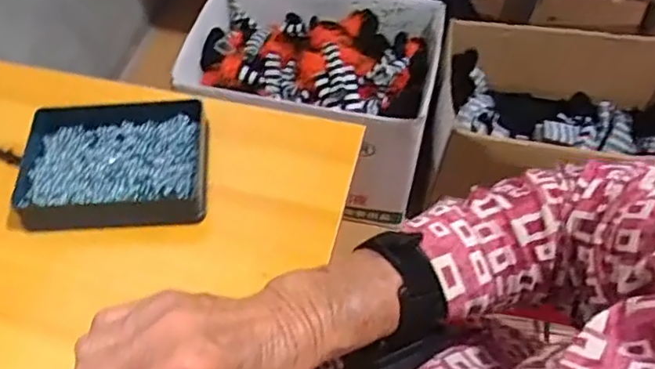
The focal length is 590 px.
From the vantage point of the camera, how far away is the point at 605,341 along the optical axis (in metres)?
0.297

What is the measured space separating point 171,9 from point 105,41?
2.057 feet

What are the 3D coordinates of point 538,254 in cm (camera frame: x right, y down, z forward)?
(12.4, 4.2, 37.1)

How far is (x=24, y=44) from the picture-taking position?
97.4 cm

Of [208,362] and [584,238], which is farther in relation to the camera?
[584,238]

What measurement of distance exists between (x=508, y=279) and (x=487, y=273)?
1.8cm

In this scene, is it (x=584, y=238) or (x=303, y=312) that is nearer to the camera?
(x=303, y=312)

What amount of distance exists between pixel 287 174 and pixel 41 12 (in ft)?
2.493

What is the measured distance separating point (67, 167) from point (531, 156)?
64.0 centimetres

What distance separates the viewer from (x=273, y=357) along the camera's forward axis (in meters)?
0.294

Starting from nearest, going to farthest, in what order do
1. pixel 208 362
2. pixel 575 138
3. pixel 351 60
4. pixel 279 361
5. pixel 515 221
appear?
pixel 208 362
pixel 279 361
pixel 515 221
pixel 351 60
pixel 575 138

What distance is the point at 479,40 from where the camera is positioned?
1.036 meters

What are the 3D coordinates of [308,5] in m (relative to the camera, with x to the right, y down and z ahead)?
(-0.036, -0.308, 1.037)

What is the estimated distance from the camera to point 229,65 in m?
0.959

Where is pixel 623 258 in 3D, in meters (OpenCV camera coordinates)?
(0.155, 0.039, 0.336)

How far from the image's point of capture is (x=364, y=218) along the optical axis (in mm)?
1046

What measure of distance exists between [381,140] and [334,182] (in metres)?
0.406

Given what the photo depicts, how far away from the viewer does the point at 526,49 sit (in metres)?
1.035

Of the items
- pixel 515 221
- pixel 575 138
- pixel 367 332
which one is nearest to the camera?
pixel 367 332

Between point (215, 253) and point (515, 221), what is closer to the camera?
point (515, 221)

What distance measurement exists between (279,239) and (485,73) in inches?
28.55

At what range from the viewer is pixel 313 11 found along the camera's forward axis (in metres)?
1.044

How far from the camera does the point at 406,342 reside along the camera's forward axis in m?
0.370
